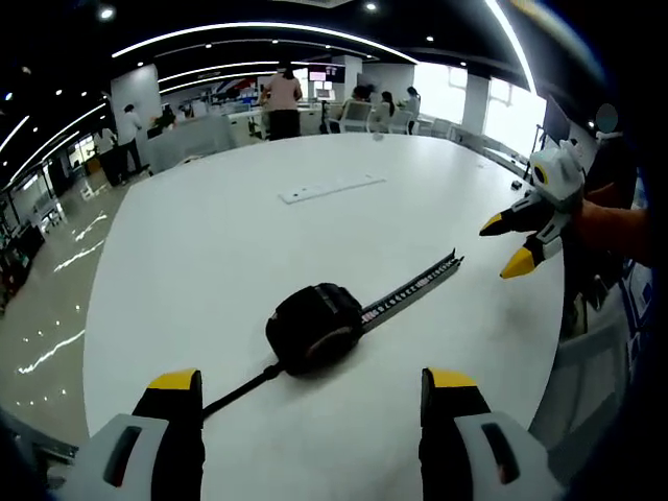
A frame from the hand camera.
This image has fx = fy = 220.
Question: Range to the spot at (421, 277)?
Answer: roughly 0.285 m

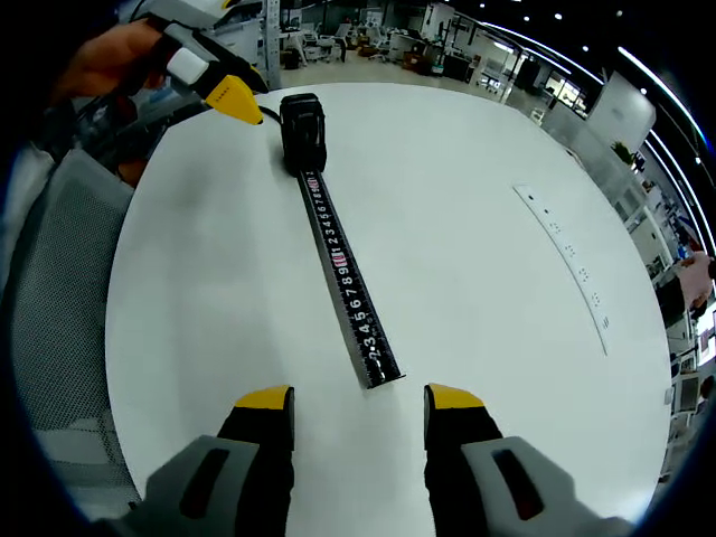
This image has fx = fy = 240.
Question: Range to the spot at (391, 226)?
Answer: roughly 0.225 m

